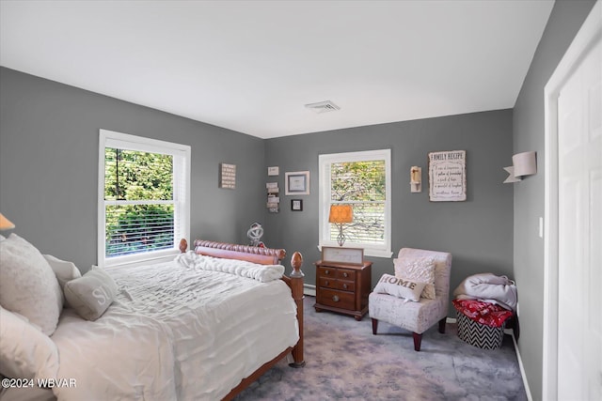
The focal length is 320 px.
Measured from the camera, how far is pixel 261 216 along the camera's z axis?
5.19 m

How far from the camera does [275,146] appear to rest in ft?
17.1

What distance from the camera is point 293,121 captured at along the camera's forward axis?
4156mm

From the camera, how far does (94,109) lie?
9.91 feet

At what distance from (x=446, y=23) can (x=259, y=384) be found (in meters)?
2.82

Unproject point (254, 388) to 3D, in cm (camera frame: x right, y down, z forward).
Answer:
(-36, 144, 241)

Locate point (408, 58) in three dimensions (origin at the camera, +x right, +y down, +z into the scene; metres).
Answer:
(0.79, -1.04, 2.32)

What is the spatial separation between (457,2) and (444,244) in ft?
9.51

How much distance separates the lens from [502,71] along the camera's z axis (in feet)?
8.32

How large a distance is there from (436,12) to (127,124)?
3.02 metres

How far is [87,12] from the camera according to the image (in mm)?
1763

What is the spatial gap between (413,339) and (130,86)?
3.66 m

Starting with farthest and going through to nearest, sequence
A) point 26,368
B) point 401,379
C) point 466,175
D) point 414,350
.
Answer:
point 466,175 > point 414,350 > point 401,379 > point 26,368

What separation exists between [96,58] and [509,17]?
2743 mm

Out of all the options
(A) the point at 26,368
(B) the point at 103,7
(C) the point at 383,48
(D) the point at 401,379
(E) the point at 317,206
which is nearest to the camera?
(A) the point at 26,368

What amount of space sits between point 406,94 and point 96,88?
2939 mm

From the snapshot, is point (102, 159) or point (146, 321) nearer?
point (146, 321)

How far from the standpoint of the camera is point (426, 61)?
7.75 feet

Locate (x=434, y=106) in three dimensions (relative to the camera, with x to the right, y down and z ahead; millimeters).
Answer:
(1477, -1044, 3496)

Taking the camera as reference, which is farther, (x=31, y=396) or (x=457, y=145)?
(x=457, y=145)

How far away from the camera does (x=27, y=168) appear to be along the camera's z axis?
260cm

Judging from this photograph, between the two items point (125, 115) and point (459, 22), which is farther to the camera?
point (125, 115)

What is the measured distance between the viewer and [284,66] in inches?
96.3
